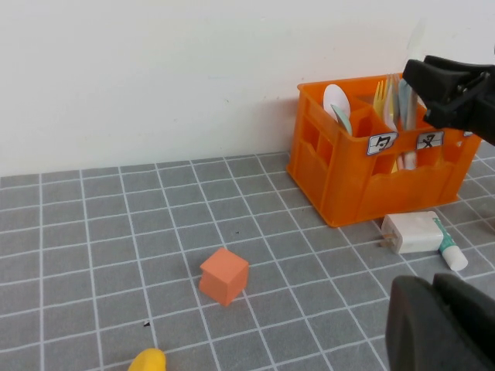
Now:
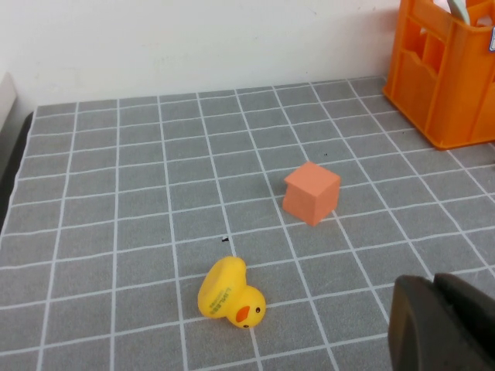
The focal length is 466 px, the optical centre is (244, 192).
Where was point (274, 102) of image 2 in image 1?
[192, 178]
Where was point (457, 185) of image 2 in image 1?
[345, 262]
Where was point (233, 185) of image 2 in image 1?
[154, 266]
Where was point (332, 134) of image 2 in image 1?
[243, 211]
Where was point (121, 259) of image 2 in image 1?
[47, 349]
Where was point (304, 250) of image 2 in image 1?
[217, 331]
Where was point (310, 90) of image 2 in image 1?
[224, 166]
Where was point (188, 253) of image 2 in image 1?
[112, 340]
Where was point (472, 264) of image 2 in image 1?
[355, 338]
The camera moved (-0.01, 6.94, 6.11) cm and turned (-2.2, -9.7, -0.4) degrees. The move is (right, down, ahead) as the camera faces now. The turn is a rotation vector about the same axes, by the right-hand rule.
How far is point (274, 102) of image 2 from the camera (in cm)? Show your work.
Same point in image 1: (192, 178)
Lens distortion: small
Without the rotation = (192, 178) rotated by (2.2, 9.7, 0.4) degrees = (271, 160)
Disparity in y = 160 − 102 = 58 px
Pixels from centre = 160 − 192 = -32 px
Depth = (focal length × move down − pixels from centre × move ahead) ÷ disparity = (466 × 6.94 − (-32) × 6.11) ÷ 58 = (3234.04 − (-195.52)) ÷ 58 = 3429.56 ÷ 58 = 59.1 cm
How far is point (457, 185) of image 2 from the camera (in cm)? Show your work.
Same point in image 1: (345, 262)
Lens distortion: small
Without the rotation = (345, 262) rotated by (2.2, 9.7, 0.4) degrees = (430, 248)
Disparity in y = 248 − 185 = 63 px
Pixels from centre = 248 − 192 = 56 px
Depth = (focal length × move down − pixels from centre × move ahead) ÷ disparity = (466 × 6.94 − 56 × 6.11) ÷ 63 = (3234.04 − 342.16) ÷ 63 = 2891.88 ÷ 63 = 45.9 cm
